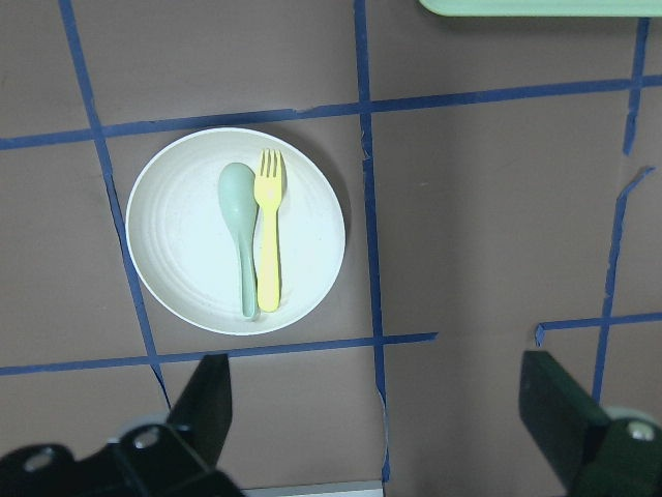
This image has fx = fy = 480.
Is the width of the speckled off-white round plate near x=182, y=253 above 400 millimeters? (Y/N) N
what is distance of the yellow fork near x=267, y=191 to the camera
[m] Approximately 0.430 meters.
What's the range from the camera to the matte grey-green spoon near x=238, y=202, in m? 0.436 meters or so.
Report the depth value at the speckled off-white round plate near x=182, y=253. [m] Close to 0.466 meters.
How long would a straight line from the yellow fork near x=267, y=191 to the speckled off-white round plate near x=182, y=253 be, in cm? About 11.0 centimeters apart.
